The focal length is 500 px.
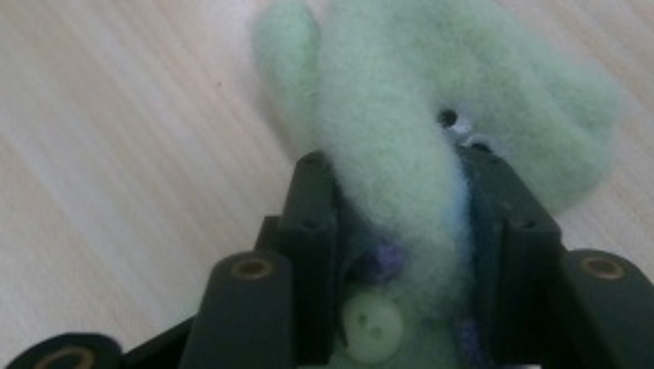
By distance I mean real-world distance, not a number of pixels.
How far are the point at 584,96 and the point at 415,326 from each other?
5.5 centimetres

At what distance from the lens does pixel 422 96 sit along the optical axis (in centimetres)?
9.0

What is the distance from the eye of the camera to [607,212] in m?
0.118

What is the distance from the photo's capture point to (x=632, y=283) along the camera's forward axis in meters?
0.065

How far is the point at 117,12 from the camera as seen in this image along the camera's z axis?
123 mm

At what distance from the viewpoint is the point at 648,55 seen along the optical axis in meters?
0.122

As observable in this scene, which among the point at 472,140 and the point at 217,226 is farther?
the point at 217,226

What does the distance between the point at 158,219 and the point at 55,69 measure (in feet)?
0.148

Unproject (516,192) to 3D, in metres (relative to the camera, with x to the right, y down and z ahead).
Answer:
(0.031, 0.001, 0.079)

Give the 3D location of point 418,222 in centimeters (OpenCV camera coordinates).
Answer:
(1.5, 0.6, 8.2)

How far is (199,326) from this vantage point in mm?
59

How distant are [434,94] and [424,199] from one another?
22mm

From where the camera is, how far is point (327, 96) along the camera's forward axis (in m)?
0.089

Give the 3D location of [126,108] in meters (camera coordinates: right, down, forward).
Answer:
(-0.048, -0.019, 0.120)

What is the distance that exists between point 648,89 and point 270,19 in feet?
0.320

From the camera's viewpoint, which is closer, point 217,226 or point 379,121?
point 379,121

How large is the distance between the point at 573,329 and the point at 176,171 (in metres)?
0.090

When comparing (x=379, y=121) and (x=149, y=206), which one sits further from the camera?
(x=149, y=206)

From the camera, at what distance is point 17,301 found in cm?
11.6

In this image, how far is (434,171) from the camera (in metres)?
0.084
